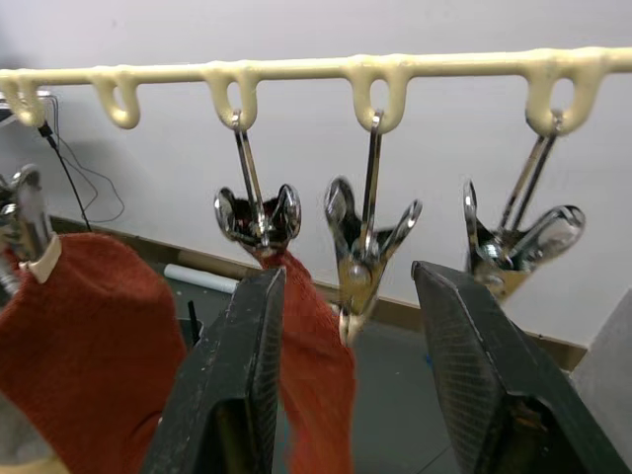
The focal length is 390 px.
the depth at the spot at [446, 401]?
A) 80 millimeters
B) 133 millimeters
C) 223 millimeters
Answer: A)
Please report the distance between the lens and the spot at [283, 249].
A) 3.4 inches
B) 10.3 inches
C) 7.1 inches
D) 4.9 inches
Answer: C)
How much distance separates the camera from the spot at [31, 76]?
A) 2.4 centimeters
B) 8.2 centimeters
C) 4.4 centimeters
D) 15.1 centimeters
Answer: D)
